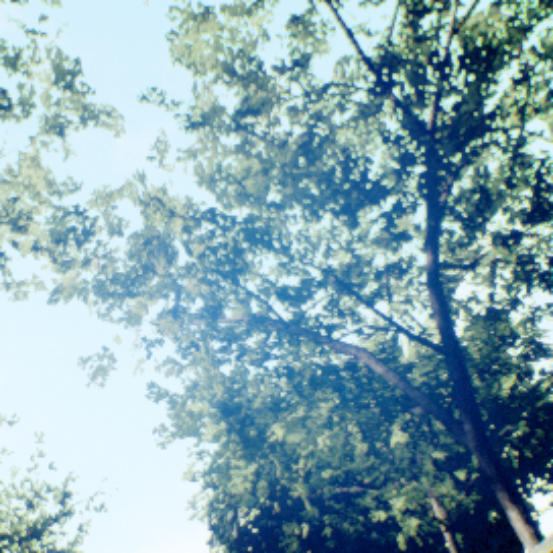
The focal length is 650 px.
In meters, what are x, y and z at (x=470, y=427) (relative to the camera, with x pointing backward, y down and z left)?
(-18.70, 4.23, -5.03)

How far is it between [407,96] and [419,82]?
4.68 feet

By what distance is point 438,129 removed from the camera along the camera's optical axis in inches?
868

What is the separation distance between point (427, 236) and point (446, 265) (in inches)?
41.8

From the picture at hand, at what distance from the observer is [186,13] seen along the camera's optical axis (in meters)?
18.0

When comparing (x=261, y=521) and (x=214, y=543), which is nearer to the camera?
(x=261, y=521)

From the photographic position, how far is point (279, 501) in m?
44.1

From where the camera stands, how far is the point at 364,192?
20.3 metres

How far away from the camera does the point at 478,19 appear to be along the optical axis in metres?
21.8

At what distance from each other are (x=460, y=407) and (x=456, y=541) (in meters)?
15.9

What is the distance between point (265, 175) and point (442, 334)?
6.81 m

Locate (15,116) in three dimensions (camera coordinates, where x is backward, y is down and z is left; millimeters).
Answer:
(-17051, -4263, 7093)

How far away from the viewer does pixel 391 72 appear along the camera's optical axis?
1908 cm

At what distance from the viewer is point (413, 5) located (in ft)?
61.2

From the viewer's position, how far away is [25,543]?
46.5 metres

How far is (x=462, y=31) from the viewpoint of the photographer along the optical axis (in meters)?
21.6

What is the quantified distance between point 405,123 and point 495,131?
7.33 feet

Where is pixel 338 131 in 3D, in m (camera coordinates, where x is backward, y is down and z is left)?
(-18.24, -3.65, -1.37)

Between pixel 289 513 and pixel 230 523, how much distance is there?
404 cm
